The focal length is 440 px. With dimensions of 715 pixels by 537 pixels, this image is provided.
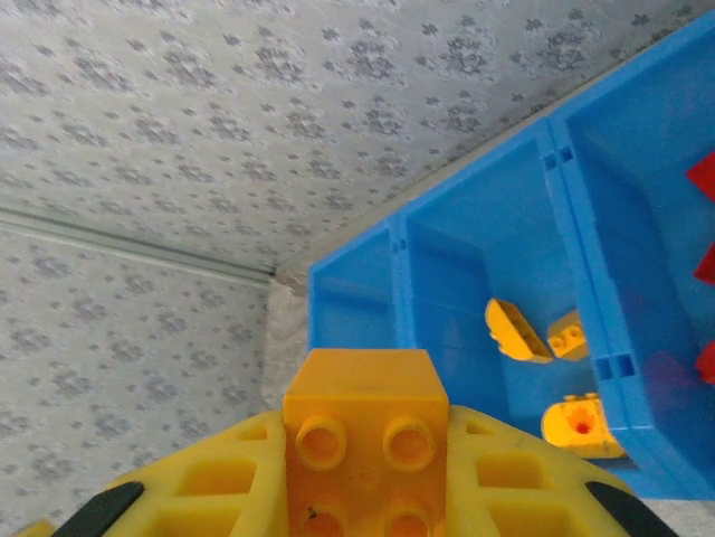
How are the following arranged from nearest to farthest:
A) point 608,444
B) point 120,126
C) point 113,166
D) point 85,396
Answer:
1. point 608,444
2. point 120,126
3. point 113,166
4. point 85,396

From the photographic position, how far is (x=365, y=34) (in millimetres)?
376

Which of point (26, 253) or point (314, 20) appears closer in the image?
point (314, 20)

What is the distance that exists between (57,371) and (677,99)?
79.6 centimetres

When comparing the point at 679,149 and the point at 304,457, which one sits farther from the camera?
the point at 679,149

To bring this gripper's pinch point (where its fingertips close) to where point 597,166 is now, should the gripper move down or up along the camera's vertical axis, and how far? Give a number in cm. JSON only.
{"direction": "up", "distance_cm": 10.3}

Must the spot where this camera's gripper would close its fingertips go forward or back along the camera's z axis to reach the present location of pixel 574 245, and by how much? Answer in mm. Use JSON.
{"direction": "forward", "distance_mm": 164}

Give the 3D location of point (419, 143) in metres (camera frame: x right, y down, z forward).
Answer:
(0.072, -0.148, 0.517)

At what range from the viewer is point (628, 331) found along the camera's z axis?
0.741 feet

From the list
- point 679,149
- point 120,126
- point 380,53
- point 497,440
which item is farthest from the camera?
point 120,126

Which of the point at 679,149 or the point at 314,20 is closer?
the point at 679,149

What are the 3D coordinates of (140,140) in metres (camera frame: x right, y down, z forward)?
(-0.260, -0.153, 0.514)

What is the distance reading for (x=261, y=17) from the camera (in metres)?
0.362

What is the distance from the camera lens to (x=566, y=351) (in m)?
0.330

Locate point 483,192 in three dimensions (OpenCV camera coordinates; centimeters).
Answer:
(10.3, -6.3, 36.3)

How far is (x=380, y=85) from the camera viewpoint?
431 millimetres

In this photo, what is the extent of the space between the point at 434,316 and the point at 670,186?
7.97 inches

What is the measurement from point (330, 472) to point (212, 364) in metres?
0.771

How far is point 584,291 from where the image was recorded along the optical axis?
0.247 meters

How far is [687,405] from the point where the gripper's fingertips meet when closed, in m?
0.234

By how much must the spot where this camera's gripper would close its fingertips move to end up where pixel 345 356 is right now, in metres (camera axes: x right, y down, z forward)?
(-0.004, -0.013, 0.018)

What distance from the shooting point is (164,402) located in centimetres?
72.8

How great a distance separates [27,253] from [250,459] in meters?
0.773

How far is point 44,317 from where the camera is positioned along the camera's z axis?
25.84 inches

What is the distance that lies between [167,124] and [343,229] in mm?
299

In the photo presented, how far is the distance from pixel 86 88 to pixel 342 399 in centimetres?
49.3

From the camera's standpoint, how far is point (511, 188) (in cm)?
35.8
